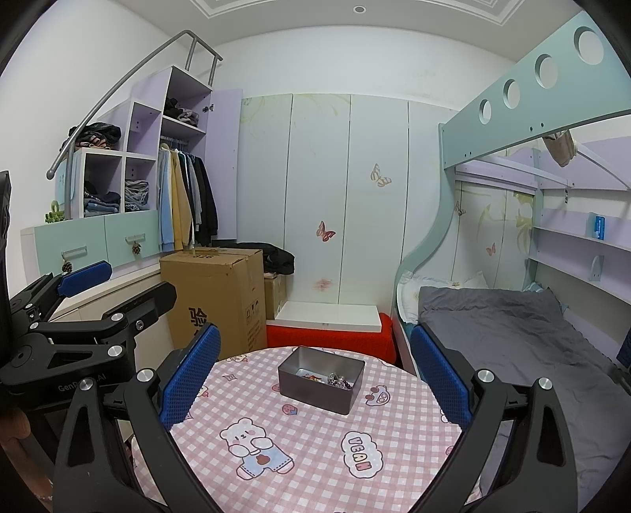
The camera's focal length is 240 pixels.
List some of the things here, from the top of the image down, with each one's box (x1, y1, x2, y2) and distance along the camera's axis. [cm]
white flat board: [284, 94, 350, 303], 148.9 cm
white flat board: [237, 94, 292, 248], 149.3 cm
white flat board: [339, 95, 408, 313], 146.7 cm
white flat board: [403, 101, 456, 257], 139.1 cm
black jacket: [192, 157, 218, 246], 145.2 cm
white flat board: [452, 183, 506, 288], 141.7 cm
white flat board: [493, 191, 534, 290], 139.2 cm
brown cardboard box: [160, 248, 267, 359], 95.5 cm
white pillow: [397, 271, 488, 324], 147.1 cm
brown cardboard box: [265, 275, 286, 320], 138.6 cm
white flat board: [267, 301, 381, 333], 142.2 cm
red fabric stool: [267, 313, 396, 364], 129.3 cm
gray metal box: [278, 346, 365, 415], 37.4 cm

